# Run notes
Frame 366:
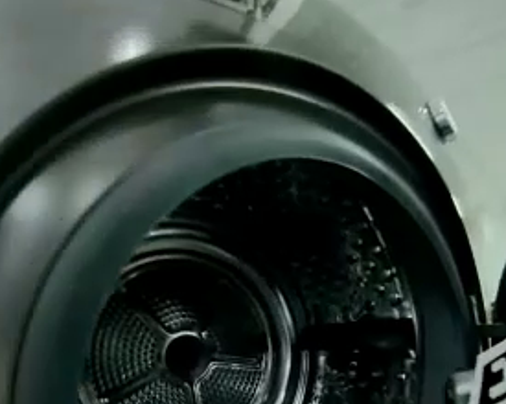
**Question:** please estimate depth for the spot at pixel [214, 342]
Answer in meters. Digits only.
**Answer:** 0.549

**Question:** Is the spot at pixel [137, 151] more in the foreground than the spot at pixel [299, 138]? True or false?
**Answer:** True

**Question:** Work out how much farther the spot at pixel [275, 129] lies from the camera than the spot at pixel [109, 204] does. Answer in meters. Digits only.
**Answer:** 0.062

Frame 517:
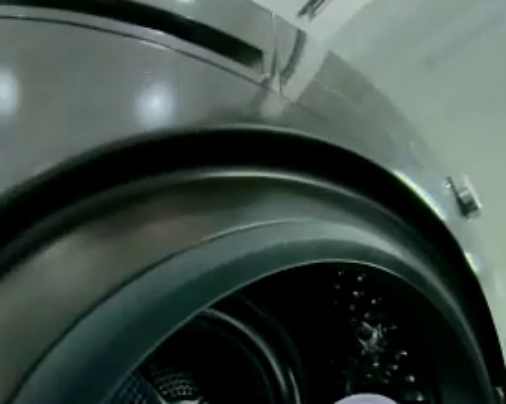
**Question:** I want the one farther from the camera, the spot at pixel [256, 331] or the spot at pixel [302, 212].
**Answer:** spot at pixel [256, 331]

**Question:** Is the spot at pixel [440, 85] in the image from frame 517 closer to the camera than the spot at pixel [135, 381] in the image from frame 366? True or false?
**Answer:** False

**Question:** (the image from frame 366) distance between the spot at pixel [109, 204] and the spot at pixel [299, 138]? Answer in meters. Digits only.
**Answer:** 0.115

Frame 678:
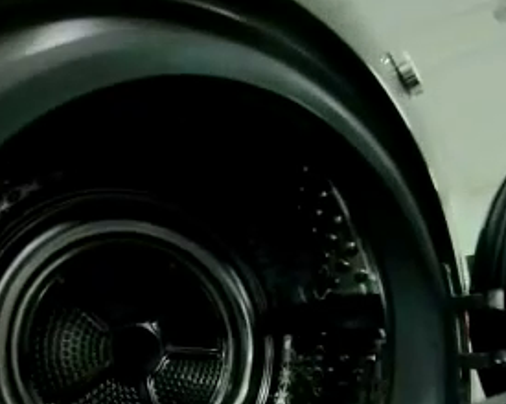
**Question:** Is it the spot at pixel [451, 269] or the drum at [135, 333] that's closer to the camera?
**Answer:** spot at pixel [451, 269]

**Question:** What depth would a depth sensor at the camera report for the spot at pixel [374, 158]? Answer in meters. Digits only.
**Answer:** 0.217

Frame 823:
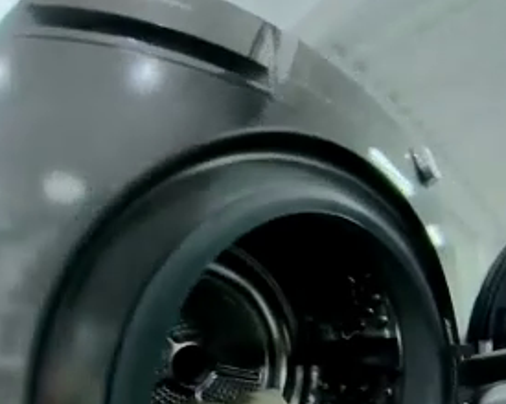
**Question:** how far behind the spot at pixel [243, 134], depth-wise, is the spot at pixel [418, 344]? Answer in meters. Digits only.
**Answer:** 0.111

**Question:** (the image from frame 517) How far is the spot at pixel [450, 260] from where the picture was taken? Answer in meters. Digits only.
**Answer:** 0.211

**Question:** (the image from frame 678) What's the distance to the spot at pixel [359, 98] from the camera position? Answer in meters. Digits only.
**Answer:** 0.220

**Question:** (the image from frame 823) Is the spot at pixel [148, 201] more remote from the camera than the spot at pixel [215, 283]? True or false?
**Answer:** False

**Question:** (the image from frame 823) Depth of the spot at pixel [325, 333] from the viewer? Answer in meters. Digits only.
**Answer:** 0.538

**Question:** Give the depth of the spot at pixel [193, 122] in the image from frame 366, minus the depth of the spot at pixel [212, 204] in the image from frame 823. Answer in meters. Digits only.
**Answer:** -0.035

